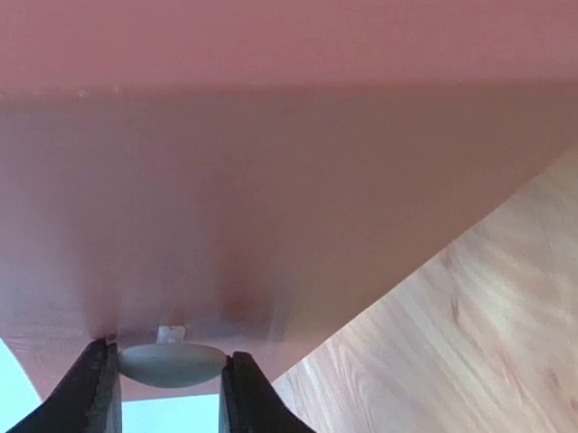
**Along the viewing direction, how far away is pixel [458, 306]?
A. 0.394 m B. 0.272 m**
B

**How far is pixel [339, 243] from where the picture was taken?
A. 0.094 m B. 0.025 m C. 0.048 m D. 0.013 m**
A

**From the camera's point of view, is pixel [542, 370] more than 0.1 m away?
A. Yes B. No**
A

